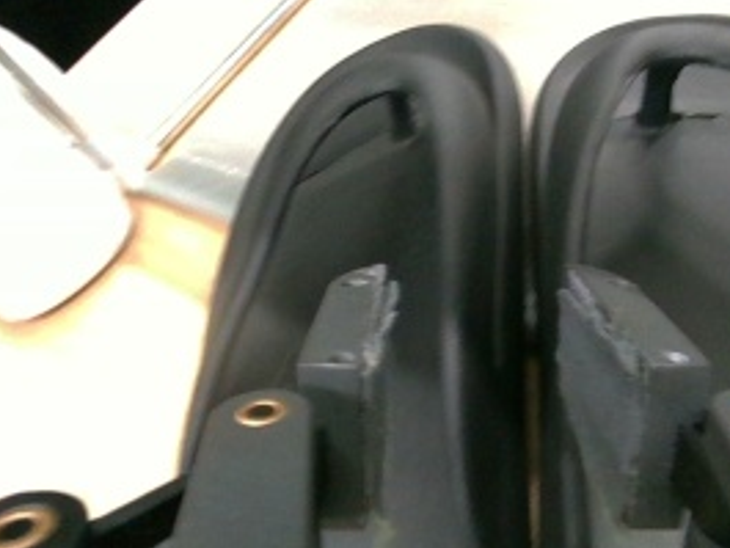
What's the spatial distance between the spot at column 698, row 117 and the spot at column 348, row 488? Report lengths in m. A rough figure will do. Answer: 0.18 m
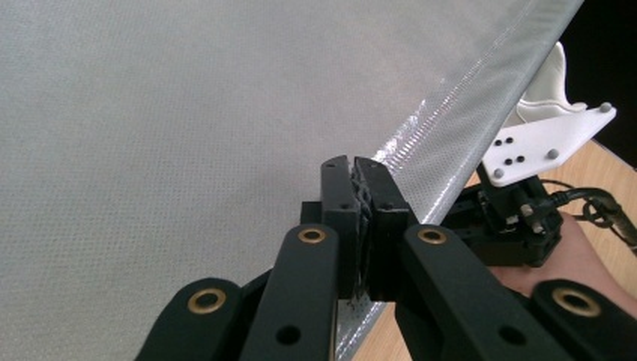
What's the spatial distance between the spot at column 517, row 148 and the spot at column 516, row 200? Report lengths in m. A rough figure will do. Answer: 0.04 m
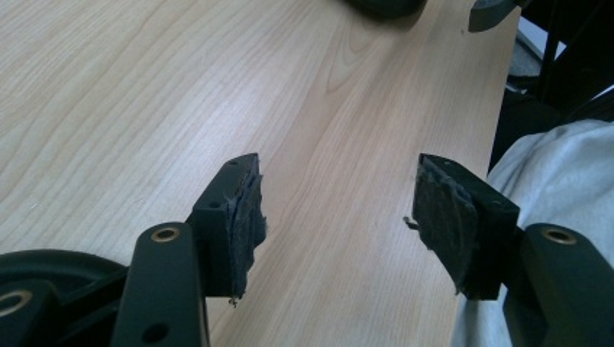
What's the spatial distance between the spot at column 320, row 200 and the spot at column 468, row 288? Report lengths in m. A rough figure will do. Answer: 0.11 m
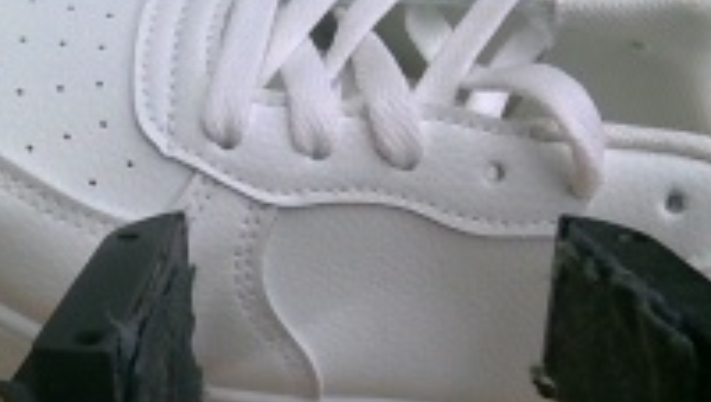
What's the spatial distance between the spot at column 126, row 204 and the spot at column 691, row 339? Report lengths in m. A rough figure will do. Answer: 0.09 m
